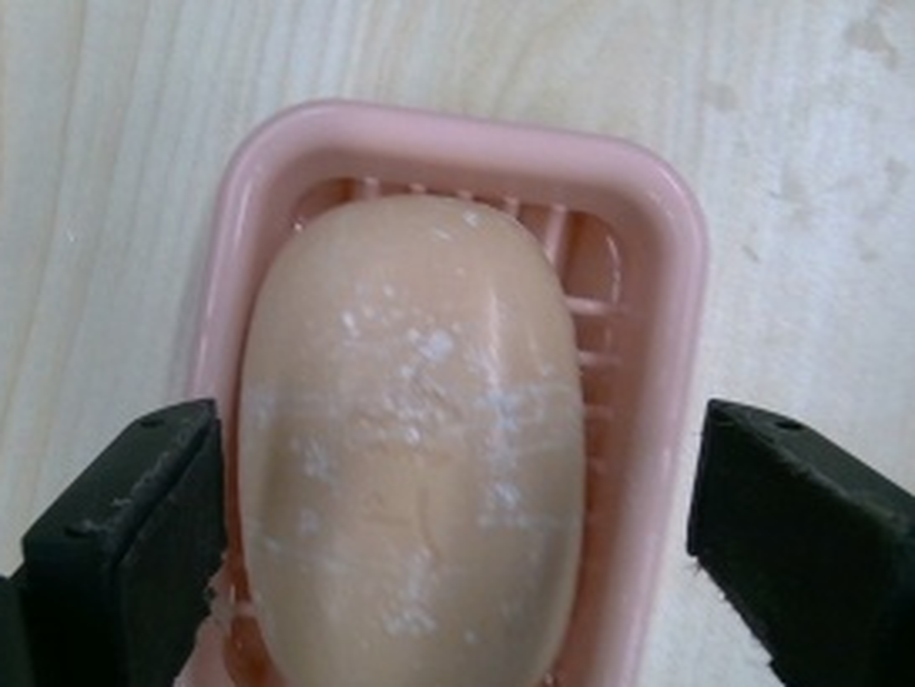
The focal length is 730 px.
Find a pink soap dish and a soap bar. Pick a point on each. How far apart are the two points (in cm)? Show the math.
Pink soap dish: at (601, 199), depth ≈ 12.9 cm
Soap bar: at (413, 397), depth ≈ 11.2 cm
Difference in the image plane ≈ 4.9 cm
Depth difference = 12.9 − 11.2 = 1.7 cm
Distance = √(difference in the image plane² + depth difference²) = √(4.9² + 1.7²) = 5.2 cm
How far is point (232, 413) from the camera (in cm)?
13.2
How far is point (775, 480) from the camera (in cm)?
8.2
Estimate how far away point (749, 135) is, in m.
0.150
